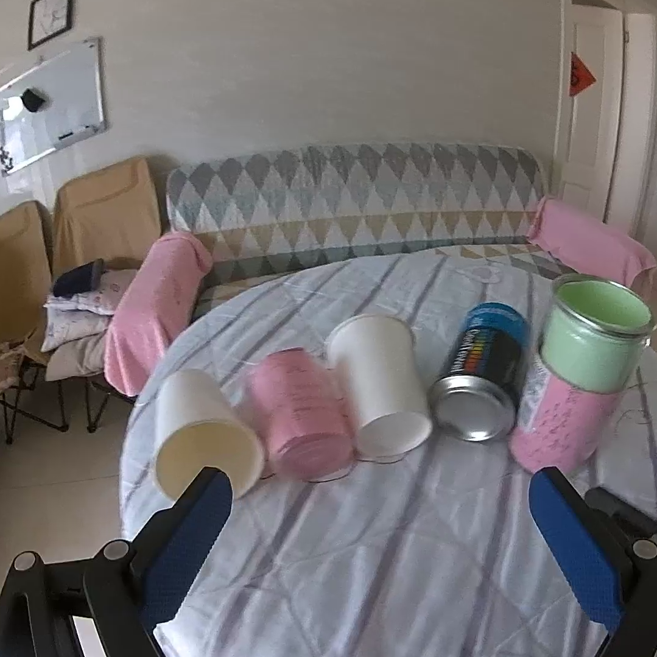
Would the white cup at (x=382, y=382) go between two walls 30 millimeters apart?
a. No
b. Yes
a. No
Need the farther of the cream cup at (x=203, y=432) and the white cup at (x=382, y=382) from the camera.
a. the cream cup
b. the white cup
b. the white cup
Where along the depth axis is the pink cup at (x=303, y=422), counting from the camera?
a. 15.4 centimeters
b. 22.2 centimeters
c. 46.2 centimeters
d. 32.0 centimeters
b. 22.2 centimeters
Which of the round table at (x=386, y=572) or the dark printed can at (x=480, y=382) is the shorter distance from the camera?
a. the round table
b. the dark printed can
a. the round table
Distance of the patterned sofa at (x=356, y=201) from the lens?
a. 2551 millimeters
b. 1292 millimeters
b. 1292 millimeters
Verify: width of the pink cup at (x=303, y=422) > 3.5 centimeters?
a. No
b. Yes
b. Yes
